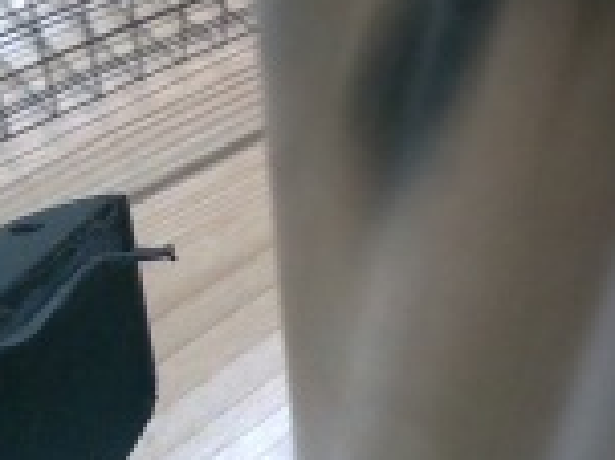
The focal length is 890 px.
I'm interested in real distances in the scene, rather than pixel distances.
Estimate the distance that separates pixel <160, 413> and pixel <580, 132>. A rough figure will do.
about 0.15m
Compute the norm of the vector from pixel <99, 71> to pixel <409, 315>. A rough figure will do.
about 0.20m
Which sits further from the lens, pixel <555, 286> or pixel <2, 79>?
pixel <2, 79>
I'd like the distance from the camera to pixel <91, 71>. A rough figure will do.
about 0.27m
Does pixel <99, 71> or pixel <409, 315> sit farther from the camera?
pixel <99, 71>
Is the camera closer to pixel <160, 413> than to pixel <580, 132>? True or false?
false
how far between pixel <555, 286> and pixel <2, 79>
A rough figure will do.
about 0.22m
